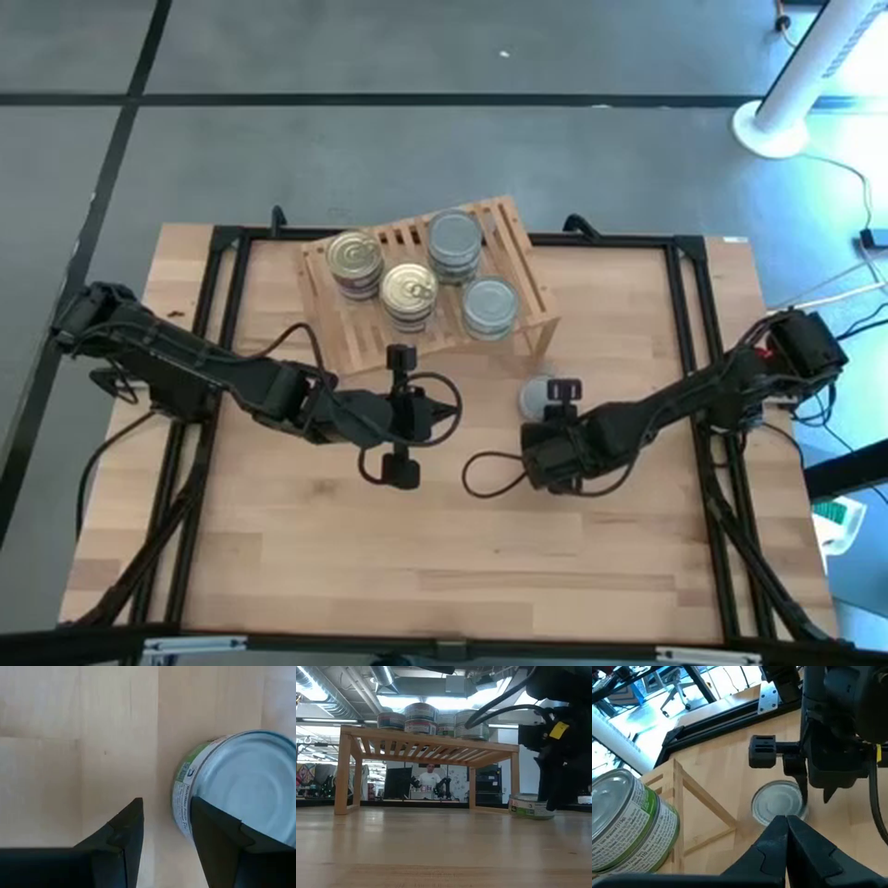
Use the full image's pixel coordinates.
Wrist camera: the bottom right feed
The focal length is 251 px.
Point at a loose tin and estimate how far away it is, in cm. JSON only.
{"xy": [778, 803], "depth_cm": 38.4}
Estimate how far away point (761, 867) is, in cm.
6.2
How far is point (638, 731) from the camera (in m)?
3.114
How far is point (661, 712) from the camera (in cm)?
316.7
